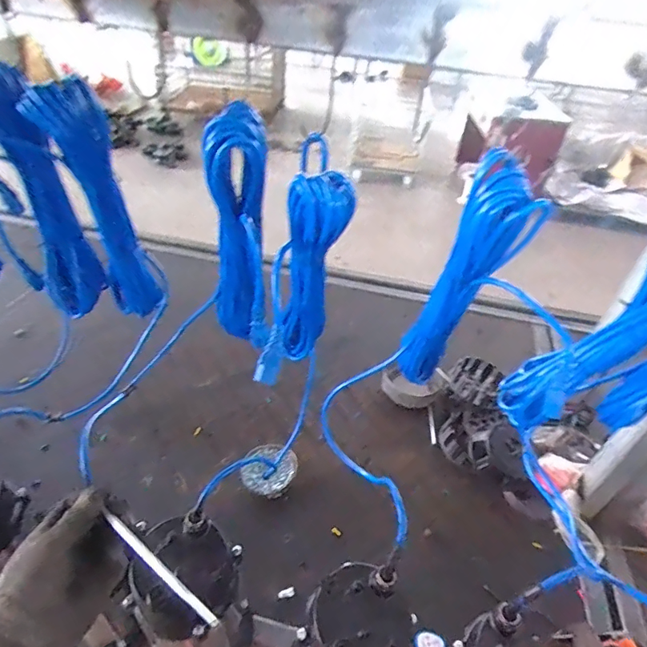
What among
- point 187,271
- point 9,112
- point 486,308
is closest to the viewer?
point 9,112

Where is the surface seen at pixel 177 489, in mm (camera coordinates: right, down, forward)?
(-274, 312, 852)

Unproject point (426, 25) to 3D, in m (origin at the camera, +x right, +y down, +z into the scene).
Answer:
(0.102, -0.295, 0.449)

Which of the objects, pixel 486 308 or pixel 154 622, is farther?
pixel 486 308

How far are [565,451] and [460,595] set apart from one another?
36.8cm

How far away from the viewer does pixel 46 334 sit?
118.0 cm

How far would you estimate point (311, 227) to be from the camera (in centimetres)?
51.2

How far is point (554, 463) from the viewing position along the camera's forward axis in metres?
0.882

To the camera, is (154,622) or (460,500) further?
(460,500)

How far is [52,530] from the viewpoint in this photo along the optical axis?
1.305 feet

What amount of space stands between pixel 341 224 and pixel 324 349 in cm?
75.8

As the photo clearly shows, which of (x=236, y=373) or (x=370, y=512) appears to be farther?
(x=236, y=373)

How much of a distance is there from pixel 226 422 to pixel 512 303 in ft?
2.574

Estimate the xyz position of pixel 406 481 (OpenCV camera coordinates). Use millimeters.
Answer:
(170, 325, 935)

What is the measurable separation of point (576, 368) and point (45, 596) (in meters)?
0.634

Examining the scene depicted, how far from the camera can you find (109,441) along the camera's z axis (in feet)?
3.029

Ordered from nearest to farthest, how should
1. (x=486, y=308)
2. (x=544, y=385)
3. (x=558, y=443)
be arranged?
1. (x=544, y=385)
2. (x=558, y=443)
3. (x=486, y=308)

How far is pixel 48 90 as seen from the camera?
1.706 ft

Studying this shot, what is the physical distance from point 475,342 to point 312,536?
0.681 meters

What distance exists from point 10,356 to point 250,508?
79.8 centimetres

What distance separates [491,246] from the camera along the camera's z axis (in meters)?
0.498

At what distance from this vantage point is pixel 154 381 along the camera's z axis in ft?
3.338

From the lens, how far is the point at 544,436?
0.978m
